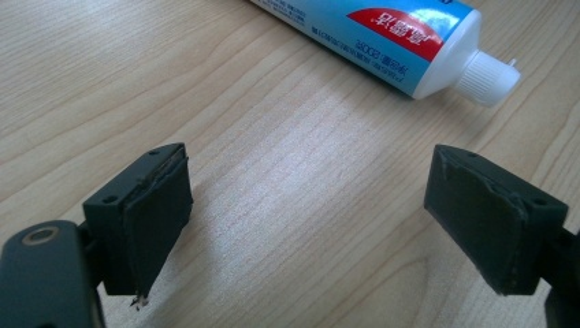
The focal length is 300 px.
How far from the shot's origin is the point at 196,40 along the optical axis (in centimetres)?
14.1

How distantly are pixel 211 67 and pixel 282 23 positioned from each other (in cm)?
4.4

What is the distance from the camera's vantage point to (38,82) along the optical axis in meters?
0.125

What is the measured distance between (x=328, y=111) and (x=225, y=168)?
51 mm

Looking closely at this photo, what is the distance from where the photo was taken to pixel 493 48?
0.496ft

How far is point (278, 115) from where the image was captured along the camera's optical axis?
12.6cm

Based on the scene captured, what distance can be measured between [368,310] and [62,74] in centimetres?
15.5

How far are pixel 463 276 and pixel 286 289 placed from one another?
0.062 meters

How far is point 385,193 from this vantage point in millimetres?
114

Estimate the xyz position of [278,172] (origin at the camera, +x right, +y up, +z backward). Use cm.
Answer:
(-0.5, -0.3, -11.5)

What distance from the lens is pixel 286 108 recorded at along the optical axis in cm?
12.8

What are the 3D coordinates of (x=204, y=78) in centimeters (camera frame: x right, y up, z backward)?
(-3.8, 3.8, -13.2)

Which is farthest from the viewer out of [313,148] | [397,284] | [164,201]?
[313,148]

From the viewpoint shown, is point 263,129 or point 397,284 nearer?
point 397,284

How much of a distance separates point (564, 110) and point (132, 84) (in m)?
0.196

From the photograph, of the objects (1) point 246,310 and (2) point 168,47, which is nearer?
(1) point 246,310

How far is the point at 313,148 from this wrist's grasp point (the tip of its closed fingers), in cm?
1.2

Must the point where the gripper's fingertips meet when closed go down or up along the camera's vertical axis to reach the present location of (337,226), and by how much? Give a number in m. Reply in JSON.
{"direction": "down", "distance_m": 0.021}

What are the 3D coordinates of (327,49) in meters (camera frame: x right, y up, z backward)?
(0.018, 0.056, -0.144)

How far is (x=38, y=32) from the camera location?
137 millimetres

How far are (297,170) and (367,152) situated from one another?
30 mm

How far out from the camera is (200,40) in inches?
5.56

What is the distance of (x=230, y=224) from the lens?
0.106 metres

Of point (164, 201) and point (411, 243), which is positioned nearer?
point (164, 201)

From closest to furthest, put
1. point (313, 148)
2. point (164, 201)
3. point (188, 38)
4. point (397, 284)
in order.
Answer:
point (164, 201) → point (397, 284) → point (313, 148) → point (188, 38)

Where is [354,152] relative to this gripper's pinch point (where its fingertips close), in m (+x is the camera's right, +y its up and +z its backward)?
(0.017, 0.007, -0.010)

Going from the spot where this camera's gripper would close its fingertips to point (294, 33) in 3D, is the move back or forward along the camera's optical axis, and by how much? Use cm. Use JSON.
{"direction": "forward", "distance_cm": 3.6}
